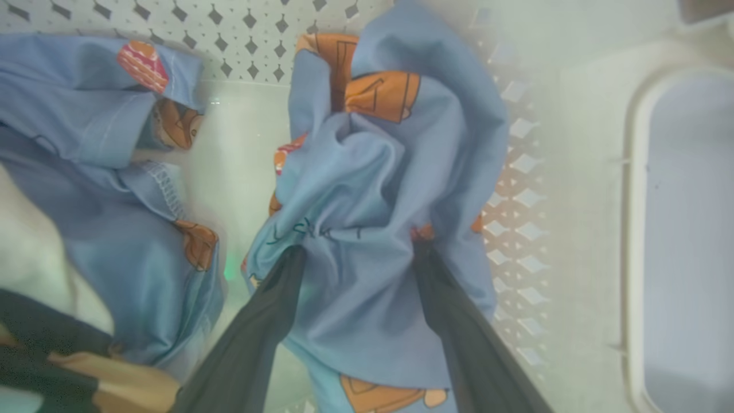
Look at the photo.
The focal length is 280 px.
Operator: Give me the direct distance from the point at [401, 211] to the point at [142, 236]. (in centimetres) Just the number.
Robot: 10.2
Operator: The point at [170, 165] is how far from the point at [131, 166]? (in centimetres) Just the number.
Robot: 1.4
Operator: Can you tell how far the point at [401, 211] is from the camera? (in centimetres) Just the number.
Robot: 8.7
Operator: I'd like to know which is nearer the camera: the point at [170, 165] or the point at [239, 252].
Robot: point at [170, 165]
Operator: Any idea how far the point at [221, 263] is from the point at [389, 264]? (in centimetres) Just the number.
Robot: 10.3
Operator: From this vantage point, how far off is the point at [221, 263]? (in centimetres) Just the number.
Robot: 14.9
